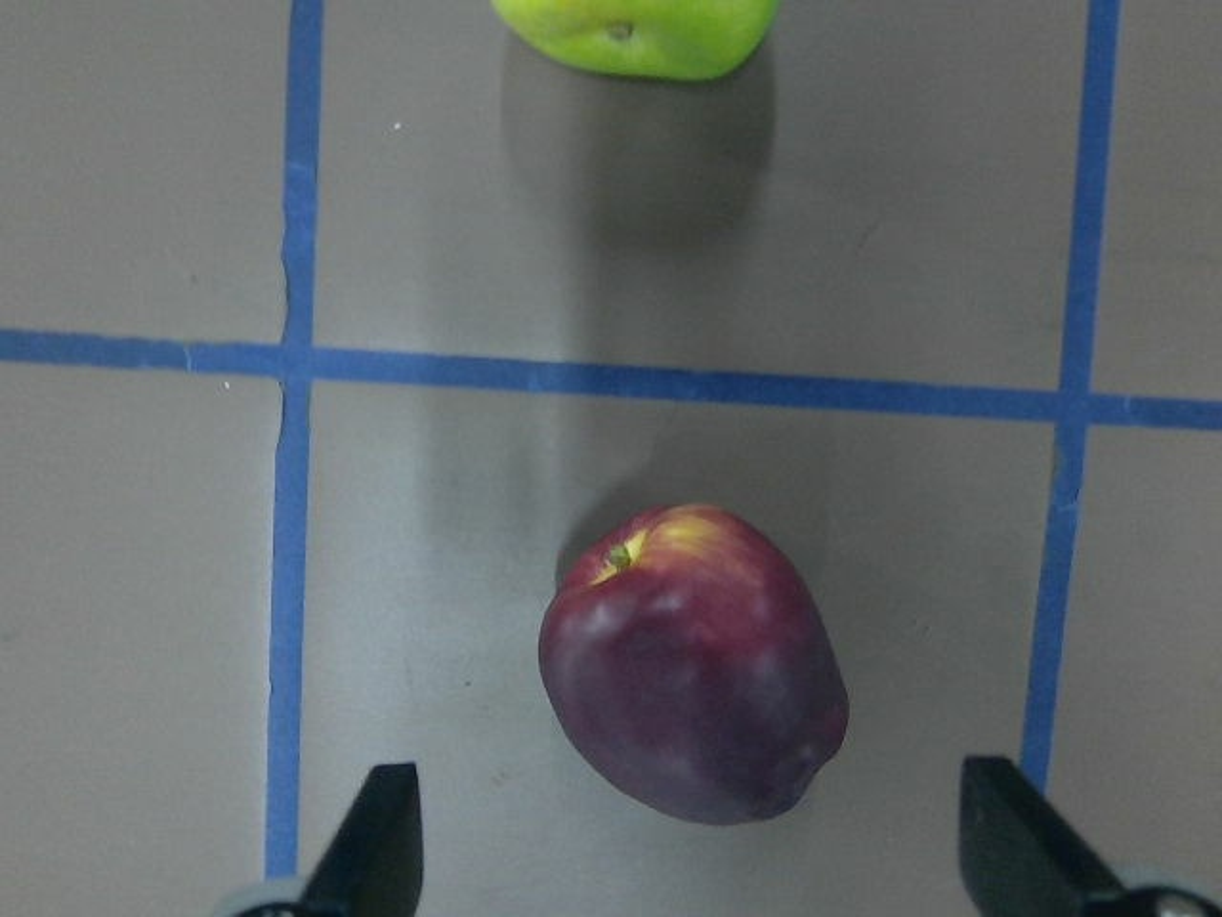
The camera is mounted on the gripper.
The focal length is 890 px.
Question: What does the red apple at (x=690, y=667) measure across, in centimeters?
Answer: 8.4 centimeters

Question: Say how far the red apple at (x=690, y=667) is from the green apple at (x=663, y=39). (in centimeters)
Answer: 15.7 centimeters

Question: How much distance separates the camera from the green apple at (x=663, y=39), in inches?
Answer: 8.8 inches

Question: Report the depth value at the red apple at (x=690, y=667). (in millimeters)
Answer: 218 millimeters

